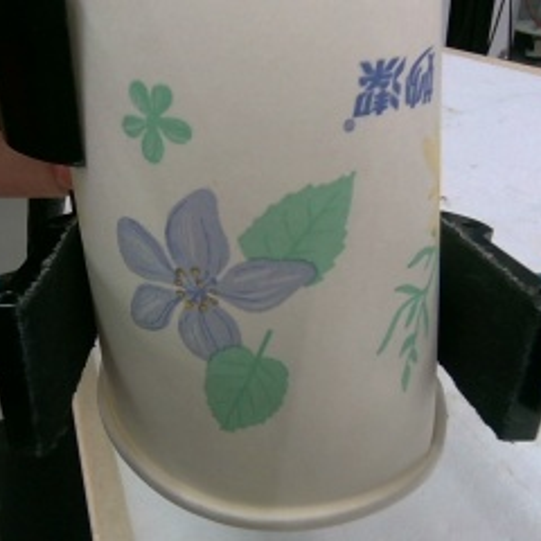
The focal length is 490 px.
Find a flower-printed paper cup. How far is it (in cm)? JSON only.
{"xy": [258, 179], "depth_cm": 6.9}
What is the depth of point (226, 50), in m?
0.06
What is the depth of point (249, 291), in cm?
7.5
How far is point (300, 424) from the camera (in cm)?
8.2
